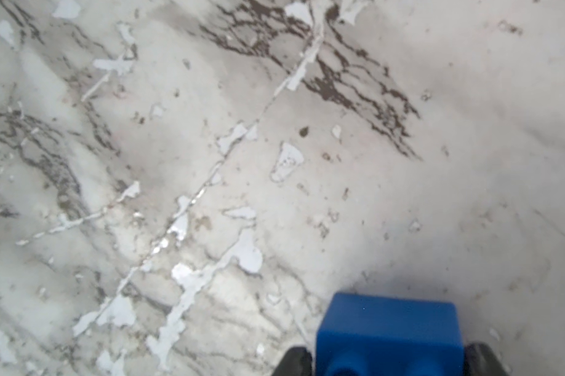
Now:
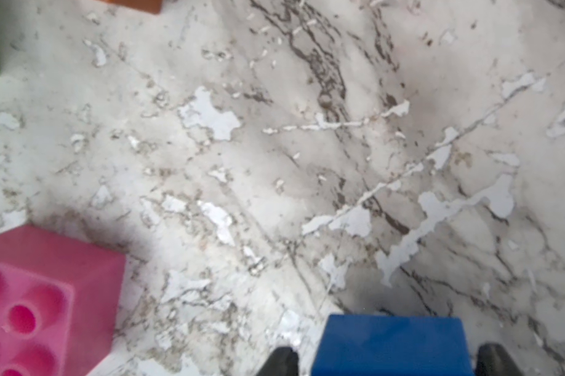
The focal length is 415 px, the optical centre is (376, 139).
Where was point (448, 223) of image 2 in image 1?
[206, 292]
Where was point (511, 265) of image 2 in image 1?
[277, 319]
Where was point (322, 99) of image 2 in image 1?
[61, 199]
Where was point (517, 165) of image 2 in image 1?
[254, 216]
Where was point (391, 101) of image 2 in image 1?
[122, 185]
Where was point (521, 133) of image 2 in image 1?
[249, 184]
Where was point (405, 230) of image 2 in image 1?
[168, 308]
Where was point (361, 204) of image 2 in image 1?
[120, 292]
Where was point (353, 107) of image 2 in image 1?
[90, 200]
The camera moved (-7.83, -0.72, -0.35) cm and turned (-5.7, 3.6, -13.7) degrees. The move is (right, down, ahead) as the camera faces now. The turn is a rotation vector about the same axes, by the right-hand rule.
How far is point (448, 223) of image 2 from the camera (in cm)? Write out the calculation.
Match in image 1: (206, 292)
Lens distortion: small, but non-square pixels can throw off triangulation
Depth by eye ~ 11.3 cm
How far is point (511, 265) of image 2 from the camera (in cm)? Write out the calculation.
Match in image 1: (277, 319)
Lens distortion: small, but non-square pixels can throw off triangulation
Depth by eye ~ 11.4 cm
